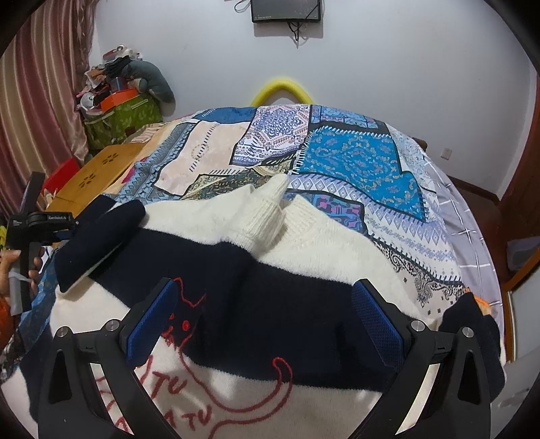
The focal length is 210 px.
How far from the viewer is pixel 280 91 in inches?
45.21

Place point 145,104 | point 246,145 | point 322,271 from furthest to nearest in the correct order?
point 145,104 → point 246,145 → point 322,271

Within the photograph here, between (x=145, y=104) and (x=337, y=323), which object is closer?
(x=337, y=323)

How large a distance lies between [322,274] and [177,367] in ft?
0.480

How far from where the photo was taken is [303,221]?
8.40 inches

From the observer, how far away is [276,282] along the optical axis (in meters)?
0.171

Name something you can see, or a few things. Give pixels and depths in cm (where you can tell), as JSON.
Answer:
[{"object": "patchwork bedspread", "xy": [354, 161], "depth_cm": 39.8}, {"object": "yellow hoop", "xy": [283, 85]}]

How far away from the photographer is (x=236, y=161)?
47.2cm

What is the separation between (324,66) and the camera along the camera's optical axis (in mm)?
964

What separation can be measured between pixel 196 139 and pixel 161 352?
0.545 meters

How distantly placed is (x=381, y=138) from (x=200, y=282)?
50.8cm

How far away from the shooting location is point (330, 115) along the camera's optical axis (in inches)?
19.96

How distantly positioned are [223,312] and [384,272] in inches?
6.24

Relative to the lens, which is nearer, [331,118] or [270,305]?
[270,305]

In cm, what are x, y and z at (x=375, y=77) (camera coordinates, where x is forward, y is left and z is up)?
(90.7, -68.4, 90.3)

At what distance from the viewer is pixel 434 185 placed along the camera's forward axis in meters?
0.360

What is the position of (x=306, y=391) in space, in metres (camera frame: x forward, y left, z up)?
(0.116, -0.032, -0.124)

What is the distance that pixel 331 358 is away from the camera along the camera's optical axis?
0.133 metres
